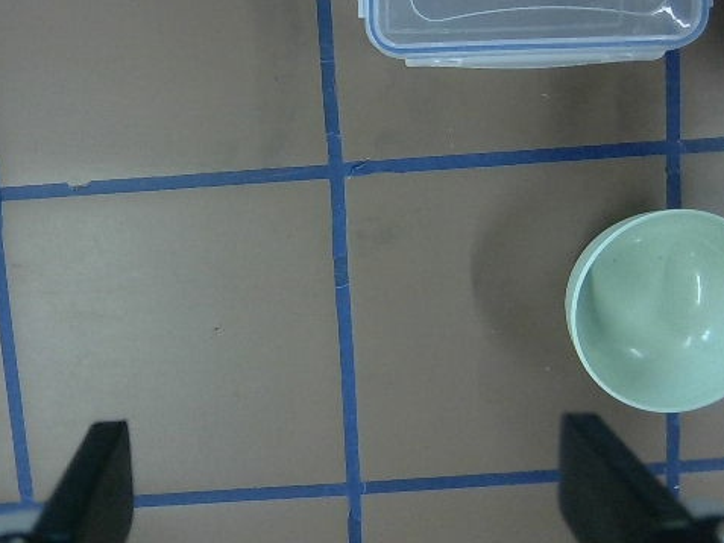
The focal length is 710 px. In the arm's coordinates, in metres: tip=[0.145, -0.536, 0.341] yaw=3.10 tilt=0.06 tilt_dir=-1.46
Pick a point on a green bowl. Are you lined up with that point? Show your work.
Green bowl: at (668, 296)
Where the gripper would land: (312, 235)
Gap right in the picture ~ 0.254 m
Gap up in the picture ~ -0.050 m
Picture right, in the arm's axes = (cos(yaw), sin(yaw)) = (cos(3.10), sin(3.10)) = (-0.999, 0.042)
Picture up, in the arm's axes = (-sin(yaw), cos(yaw)) = (-0.042, -0.999)
Move = gap right * picture right + gap up * picture up = 0.254 * (-0.999, 0.042) + (-0.050) * (-0.042, -0.999) = (-0.252, 0.061) m
New position = tip + move = (0.145, -0.536) + (-0.252, 0.061) = (-0.107, -0.475) m
Distance to move = sqrt((-0.252)**2 + 0.061**2) = 0.259 m
Lined up (within 0.02 m)? 0.259 >= 0.02, so no
